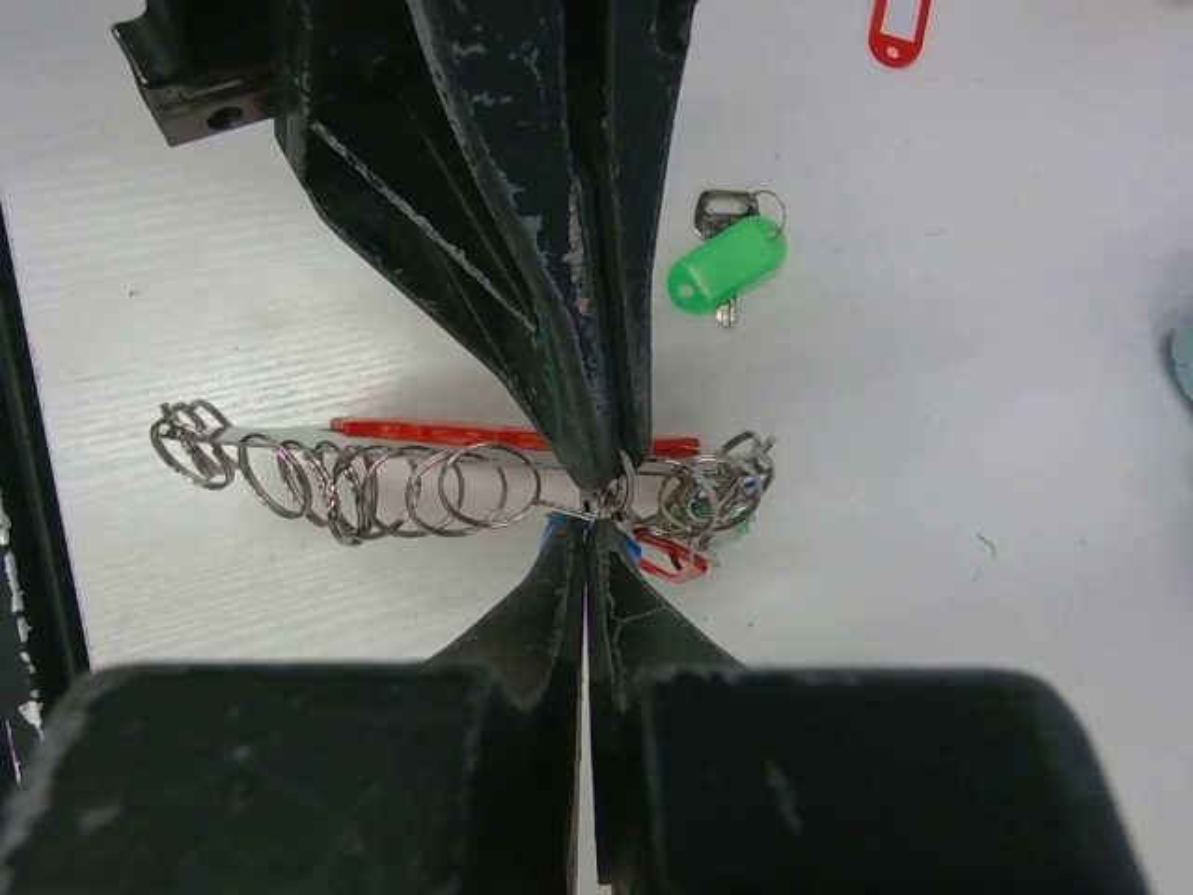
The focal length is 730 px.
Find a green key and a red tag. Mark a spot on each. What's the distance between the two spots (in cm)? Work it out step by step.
Green key: pixel (748, 252), depth ~ 26.1 cm
Red tag: pixel (897, 45), depth ~ 29.1 cm
Gap across the image ~ 11.4 cm
Depth gap = 29.1 - 26.1 = 3.0 cm
Distance = sqrt(gap across the image**2 + depth gap**2) = sqrt(11.4**2 + 3.0**2) = 11.8 cm
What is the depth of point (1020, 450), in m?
0.277
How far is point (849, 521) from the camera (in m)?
0.263
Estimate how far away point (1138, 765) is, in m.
0.268
